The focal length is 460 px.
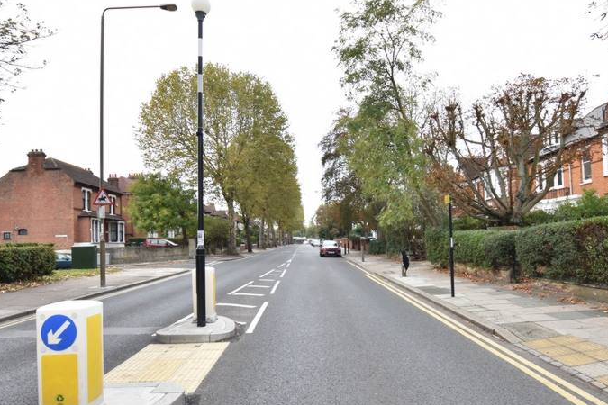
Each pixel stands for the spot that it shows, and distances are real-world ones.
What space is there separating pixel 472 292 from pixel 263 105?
95.0ft

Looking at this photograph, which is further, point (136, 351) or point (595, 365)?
point (136, 351)

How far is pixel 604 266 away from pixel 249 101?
105ft

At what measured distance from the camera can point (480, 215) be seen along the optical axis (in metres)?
20.3

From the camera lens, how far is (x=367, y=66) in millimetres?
23148

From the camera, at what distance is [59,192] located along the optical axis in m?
43.0

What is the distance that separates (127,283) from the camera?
696 inches

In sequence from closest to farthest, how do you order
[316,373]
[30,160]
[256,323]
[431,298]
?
[316,373] < [256,323] < [431,298] < [30,160]

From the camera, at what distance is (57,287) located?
16269 millimetres

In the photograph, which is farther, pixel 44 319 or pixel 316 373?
pixel 316 373

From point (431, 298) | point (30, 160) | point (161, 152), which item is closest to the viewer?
point (431, 298)

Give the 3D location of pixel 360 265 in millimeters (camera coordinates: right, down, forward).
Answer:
(3633, 4073, 29227)

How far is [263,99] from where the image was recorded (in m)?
38.9

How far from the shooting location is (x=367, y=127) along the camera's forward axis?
74.6 ft

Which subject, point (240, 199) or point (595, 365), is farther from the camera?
point (240, 199)

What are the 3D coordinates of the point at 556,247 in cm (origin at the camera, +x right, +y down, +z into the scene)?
(665, 121, 1201)

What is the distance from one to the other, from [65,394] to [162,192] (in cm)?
4009

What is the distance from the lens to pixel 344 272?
934 inches

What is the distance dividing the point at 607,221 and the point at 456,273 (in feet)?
34.7

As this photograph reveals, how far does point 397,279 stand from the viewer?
1860cm

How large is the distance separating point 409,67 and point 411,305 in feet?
49.2

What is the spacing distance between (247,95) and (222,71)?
105 inches

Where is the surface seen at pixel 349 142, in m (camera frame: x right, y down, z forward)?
(2.98, -3.83, 29.98)
